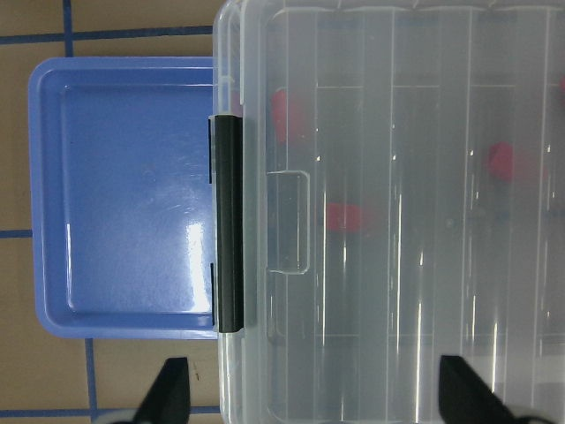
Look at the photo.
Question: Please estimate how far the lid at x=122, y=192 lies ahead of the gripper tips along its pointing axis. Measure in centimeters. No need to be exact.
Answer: 36 centimeters

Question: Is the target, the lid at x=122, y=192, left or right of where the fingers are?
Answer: left

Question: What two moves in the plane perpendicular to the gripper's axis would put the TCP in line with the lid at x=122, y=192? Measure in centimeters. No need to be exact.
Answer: 22 centimeters to the left, then 5 centimeters up

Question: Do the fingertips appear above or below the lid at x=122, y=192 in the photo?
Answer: below

